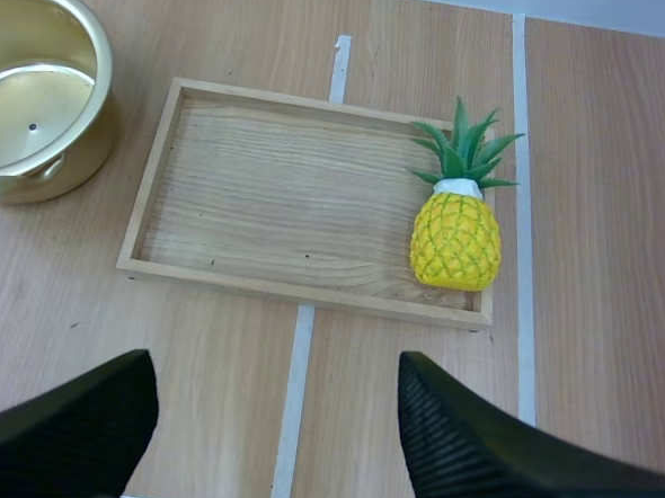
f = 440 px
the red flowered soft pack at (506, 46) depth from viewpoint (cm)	Not found
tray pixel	(301, 209)
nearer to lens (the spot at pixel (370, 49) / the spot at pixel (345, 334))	spot at pixel (345, 334)
